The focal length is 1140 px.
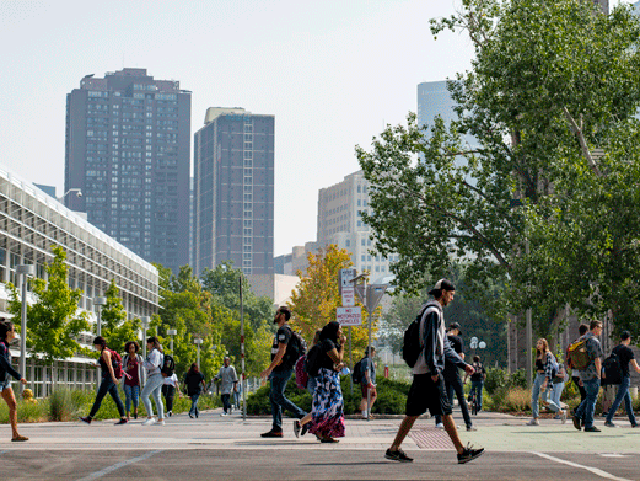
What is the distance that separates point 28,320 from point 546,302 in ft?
66.2

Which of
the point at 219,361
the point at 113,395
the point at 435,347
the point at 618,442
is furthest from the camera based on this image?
the point at 219,361

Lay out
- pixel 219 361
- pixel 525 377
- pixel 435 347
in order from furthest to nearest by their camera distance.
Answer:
pixel 219 361 > pixel 525 377 > pixel 435 347

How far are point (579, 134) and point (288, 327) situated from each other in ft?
63.3

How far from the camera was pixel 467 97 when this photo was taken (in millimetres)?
40041

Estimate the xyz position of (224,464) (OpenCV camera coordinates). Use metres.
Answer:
(-0.94, 2.19, 11.14)

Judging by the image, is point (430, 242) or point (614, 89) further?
point (430, 242)

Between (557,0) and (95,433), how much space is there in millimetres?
21334

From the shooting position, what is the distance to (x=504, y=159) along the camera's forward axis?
38920 mm

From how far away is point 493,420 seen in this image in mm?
25537

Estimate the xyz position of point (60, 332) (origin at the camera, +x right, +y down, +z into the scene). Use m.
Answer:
(-9.39, 3.34, 41.46)

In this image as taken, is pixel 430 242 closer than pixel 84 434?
No

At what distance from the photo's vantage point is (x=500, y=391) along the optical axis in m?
35.6

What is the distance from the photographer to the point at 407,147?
38439 millimetres

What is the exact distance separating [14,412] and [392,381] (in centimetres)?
1974

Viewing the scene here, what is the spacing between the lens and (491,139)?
38.9m

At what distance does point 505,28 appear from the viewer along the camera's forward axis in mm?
33626

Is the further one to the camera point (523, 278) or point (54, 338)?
point (54, 338)

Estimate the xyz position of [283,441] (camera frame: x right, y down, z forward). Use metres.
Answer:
(-0.50, 2.73, 15.54)

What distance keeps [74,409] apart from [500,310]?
1354cm

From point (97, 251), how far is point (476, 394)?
40578 mm

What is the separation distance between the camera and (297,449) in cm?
1351

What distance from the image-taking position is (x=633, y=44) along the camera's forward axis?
3707 centimetres
